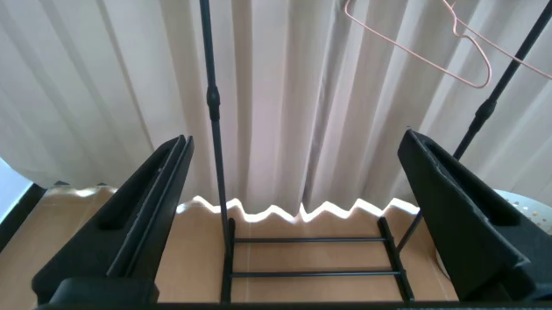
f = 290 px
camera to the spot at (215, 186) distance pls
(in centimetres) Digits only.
136

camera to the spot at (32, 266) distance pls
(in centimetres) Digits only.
124

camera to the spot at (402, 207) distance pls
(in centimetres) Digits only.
155

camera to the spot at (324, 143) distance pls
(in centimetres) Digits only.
117

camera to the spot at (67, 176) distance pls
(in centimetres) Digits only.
141

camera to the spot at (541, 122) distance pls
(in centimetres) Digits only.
113

